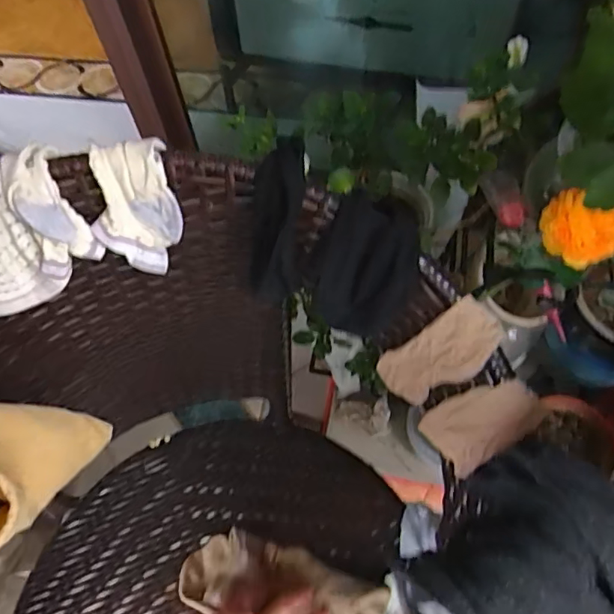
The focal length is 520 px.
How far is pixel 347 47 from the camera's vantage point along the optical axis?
122.3cm

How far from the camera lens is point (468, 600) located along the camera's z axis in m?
0.241

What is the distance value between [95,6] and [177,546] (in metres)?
0.893

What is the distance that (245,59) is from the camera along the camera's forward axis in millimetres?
1320

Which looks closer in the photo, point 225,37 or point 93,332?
point 93,332

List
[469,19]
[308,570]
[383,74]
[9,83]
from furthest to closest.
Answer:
[9,83] → [383,74] → [469,19] → [308,570]

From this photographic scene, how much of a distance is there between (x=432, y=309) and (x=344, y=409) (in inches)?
21.08

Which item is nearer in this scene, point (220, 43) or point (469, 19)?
point (469, 19)

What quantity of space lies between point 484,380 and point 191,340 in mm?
282

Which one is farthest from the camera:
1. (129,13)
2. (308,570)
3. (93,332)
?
(129,13)

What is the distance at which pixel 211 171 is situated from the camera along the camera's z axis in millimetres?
397

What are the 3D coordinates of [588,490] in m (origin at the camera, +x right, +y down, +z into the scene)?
(0.135, 0.088, 0.248)

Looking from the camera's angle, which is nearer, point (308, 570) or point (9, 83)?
point (308, 570)

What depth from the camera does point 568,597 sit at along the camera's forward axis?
0.760ft

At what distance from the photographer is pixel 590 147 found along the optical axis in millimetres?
384

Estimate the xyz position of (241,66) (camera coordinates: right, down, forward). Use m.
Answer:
(-0.171, -0.628, 1.350)

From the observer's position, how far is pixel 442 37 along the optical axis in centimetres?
115.6

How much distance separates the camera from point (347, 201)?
1.332 feet

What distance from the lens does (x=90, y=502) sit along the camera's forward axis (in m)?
0.597

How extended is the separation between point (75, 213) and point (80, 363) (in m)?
0.168

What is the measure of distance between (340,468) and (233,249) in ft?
1.005

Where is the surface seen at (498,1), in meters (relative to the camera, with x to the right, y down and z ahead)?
(0.388, -0.619, 1.050)

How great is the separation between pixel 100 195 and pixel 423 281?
10.30 inches
